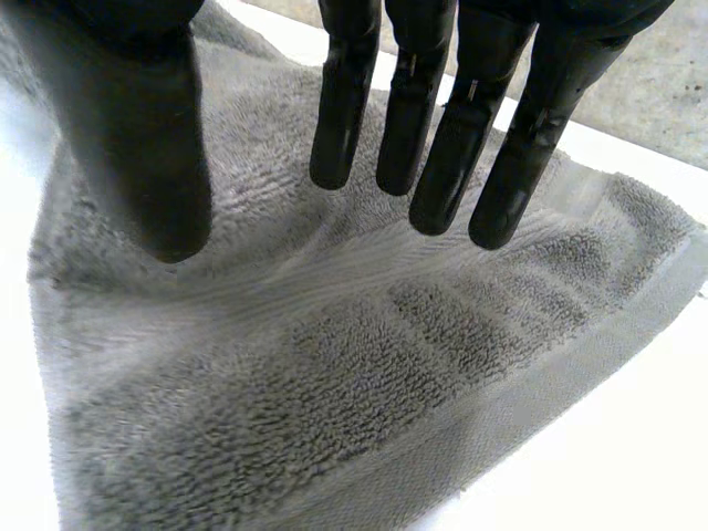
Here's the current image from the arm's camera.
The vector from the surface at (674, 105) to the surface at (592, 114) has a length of 85 mm.
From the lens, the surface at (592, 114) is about 556 mm away.
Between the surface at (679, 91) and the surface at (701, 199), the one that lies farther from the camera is the surface at (679, 91).
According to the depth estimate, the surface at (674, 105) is 508 mm from the camera.
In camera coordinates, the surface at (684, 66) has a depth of 490 mm.
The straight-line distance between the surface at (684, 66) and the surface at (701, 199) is 174 mm.
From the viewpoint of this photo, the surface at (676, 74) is 496 mm away.
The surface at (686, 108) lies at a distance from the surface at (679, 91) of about 22 mm.
